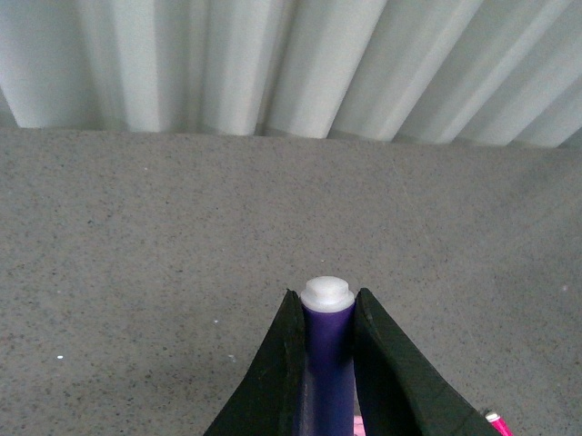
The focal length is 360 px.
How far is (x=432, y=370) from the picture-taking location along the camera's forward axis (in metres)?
0.068

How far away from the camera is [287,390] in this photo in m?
0.066

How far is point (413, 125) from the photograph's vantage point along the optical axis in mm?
588

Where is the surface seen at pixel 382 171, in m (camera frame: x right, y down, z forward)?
(0.138, -0.078, 0.545)

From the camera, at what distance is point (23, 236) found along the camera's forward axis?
343mm

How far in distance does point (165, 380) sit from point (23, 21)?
0.355 metres

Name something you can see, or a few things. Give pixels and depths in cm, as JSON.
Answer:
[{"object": "purple pen", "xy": [327, 363], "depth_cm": 7.3}]

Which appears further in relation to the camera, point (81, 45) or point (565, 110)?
point (565, 110)

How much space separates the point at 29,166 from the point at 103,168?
7.2 cm

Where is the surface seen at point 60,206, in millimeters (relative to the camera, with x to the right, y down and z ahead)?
(-238, -17, 372)

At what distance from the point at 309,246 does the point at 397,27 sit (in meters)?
0.292

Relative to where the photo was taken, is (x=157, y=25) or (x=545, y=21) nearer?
(x=157, y=25)

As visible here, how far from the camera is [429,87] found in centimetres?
53.7

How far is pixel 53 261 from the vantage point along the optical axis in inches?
13.25

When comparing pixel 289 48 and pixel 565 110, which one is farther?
pixel 565 110

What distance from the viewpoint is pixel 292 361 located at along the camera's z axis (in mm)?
73

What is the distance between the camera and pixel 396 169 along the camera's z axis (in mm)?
557

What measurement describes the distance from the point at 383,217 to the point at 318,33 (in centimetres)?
24.2
